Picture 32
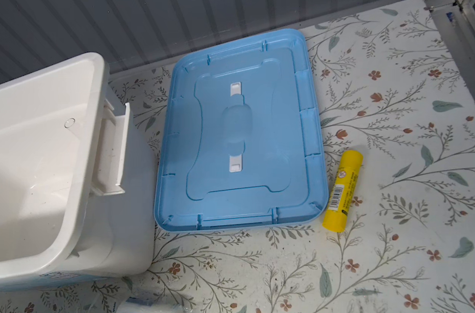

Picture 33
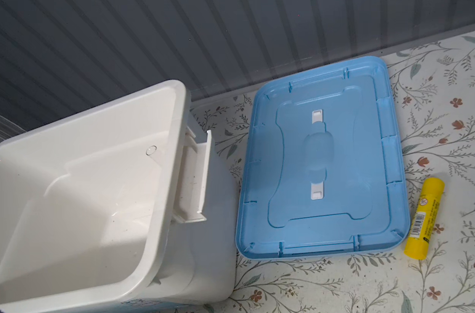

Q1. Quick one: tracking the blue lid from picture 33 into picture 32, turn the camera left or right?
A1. left

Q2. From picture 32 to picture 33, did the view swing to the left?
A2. yes

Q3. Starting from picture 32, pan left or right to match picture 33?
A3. left

